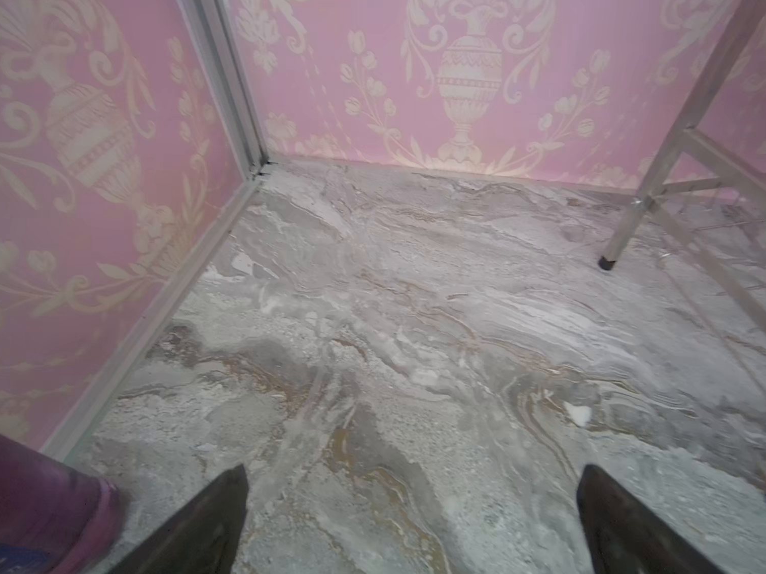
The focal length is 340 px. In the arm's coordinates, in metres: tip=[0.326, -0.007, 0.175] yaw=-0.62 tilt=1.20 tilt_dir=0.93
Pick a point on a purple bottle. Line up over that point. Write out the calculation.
Purple bottle: pixel (25, 520)
Where the gripper would land: (399, 562)
Gap right in the image ≈ -0.187 m
Gap up in the image ≈ 0.011 m
Image right, in the arm's axes = (cos(yaw), sin(yaw)) = (cos(-0.62), sin(-0.62)) = (0.814, -0.581)
Image up, in the arm's axes = (-sin(yaw), cos(yaw)) = (0.581, 0.814)
Move = gap right × image right + gap up × image up = -0.187 × (0.814, -0.581) + 0.011 × (0.581, 0.814) = (-0.146, 0.118) m
Goal = tip + move = (0.326, -0.007) + (-0.146, 0.118) = (0.180, 0.111) m
Distance to move = √((-0.146)² + 0.118²) = 0.188 m
Lined up already (within 0.02 m)? 0.188 ≥ 0.02, so no
